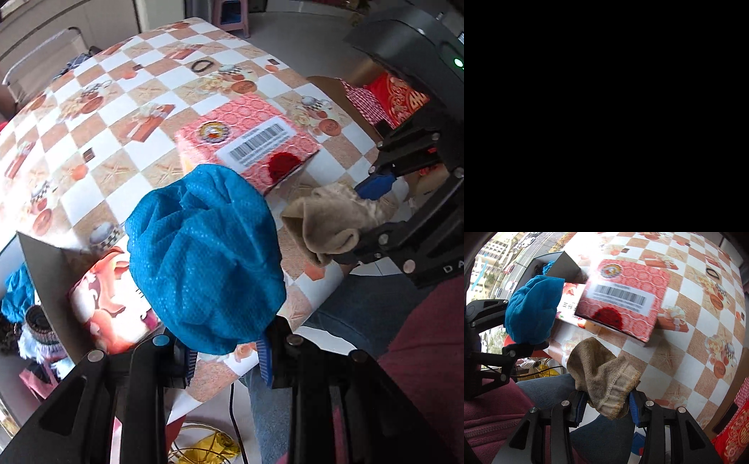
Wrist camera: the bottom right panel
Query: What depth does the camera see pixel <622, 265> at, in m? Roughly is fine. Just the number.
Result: 0.08
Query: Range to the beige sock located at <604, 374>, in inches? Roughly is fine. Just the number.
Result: 4
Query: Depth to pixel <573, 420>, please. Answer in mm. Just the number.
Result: 65
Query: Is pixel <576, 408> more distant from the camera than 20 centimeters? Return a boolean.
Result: False
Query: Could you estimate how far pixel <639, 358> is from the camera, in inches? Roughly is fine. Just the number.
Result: 9
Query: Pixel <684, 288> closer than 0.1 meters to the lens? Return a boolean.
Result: False
